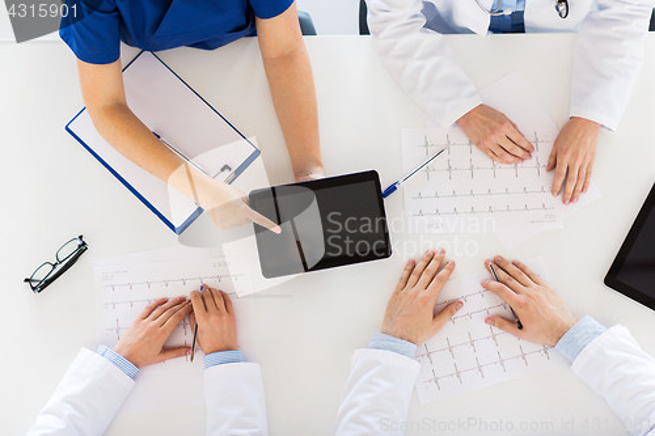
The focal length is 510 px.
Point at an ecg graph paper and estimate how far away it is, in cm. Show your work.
Pixel: (481, 177)
Opposite edges: (406, 218), (556, 126)
Size in the image = √((556 − 406)² + (218 − 126)²) = 176 px
Actual size ≈ 30.4 cm
Depth = focal length × actual size ÷ size in the image = 510 × 30.4 ÷ 176 = 88.1 cm
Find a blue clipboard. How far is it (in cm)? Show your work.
Pixel: (174, 126)
Opposite edges: (123, 68), (225, 182)
Size in the image = √((225 − 123)² + (182 − 68)²) = 153 px
Actual size ≈ 26.6 cm
Depth = focal length × actual size ÷ size in the image = 510 × 26.6 ÷ 153 = 88.7 cm
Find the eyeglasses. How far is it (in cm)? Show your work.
Pixel: (58, 266)
Opposite edges: (30, 287), (83, 241)
Size in the image = √((83 − 30)² + (287 − 241)²) = 70 px
Actual size ≈ 11.8 cm
Depth = focal length × actual size ÷ size in the image = 510 × 11.8 ÷ 70 = 86.0 cm
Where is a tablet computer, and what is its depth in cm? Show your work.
Pixel: (321, 224)
Opposite edges: (256, 237), (384, 211)
Size in the image = √((384 − 256)² + (237 − 211)²) = 131 px
Actual size ≈ 21.4 cm
Depth = focal length × actual size ÷ size in the image = 510 × 21.4 ÷ 131 = 83.3 cm
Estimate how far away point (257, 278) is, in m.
0.864
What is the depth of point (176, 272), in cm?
86.8
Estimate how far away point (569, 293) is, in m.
0.862
